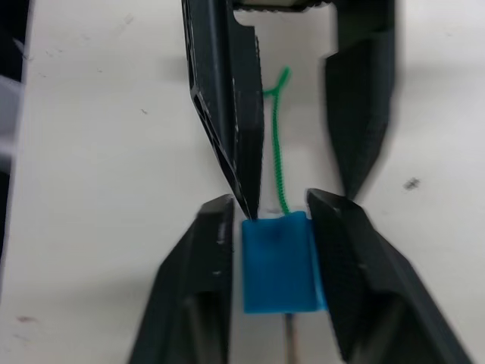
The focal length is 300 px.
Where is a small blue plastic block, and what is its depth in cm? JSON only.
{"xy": [280, 262], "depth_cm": 9.0}
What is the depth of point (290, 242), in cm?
9.0
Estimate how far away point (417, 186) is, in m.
0.117
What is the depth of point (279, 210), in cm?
11.3
